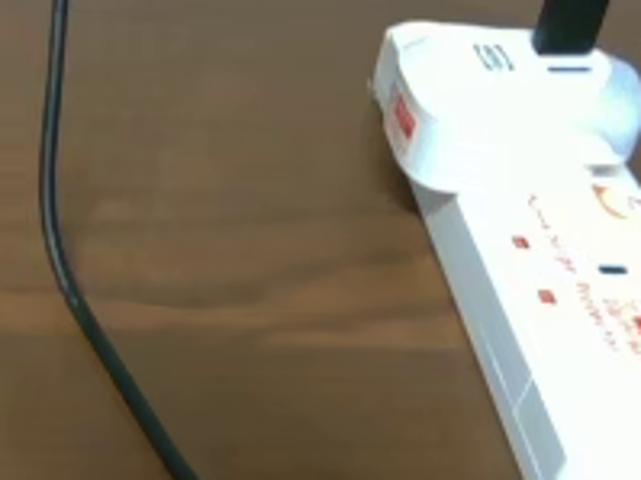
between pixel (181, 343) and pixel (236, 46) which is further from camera pixel (236, 46)
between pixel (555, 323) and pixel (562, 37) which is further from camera pixel (562, 37)
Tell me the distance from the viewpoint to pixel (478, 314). 12.0 in
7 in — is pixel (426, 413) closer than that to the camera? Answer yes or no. no
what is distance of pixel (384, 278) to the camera 12.9 in
